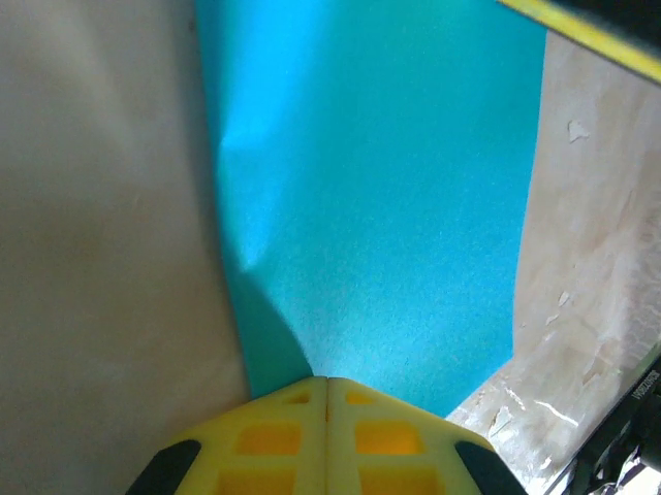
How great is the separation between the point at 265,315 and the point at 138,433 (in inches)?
1.16

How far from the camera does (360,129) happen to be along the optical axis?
7.8 centimetres

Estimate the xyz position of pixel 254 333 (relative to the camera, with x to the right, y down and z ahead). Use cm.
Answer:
(-1.3, 1.6, 7.7)

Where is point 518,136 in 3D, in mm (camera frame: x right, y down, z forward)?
(54, -32, 112)

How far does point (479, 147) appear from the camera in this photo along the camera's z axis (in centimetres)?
10.3

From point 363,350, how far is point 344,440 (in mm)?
35

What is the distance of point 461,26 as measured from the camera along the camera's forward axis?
0.280ft

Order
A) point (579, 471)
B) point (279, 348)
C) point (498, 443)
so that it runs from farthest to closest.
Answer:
point (579, 471) → point (498, 443) → point (279, 348)

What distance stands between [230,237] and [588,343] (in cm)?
21.4

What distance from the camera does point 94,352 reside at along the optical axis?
61mm

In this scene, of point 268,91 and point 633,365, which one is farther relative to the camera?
point 633,365

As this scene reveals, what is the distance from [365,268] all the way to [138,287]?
1.87 inches

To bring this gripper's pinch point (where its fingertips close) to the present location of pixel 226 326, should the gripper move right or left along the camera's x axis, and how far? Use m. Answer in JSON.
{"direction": "left", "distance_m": 0.018}

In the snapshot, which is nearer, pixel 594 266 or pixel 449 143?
pixel 449 143

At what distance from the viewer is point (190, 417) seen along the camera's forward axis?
2.93 inches

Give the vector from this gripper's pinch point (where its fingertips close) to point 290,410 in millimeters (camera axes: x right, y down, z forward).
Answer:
(-7, -4, -18)

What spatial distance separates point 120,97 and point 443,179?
0.236ft

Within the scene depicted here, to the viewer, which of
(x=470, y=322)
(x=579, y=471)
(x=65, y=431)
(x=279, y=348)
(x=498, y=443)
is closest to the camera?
(x=65, y=431)

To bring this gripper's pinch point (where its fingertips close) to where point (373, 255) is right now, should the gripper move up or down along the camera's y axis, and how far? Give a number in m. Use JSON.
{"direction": "up", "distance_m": 0.033}

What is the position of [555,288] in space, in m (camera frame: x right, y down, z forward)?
(0.092, 0.015, 0.160)

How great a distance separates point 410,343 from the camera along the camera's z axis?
4.35 inches

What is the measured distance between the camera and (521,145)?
0.375ft

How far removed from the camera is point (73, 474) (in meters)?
0.064

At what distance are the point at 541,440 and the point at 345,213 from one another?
201mm

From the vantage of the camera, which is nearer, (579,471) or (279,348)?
(279,348)

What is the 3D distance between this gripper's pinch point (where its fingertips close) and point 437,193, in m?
0.055

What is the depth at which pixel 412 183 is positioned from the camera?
0.302ft
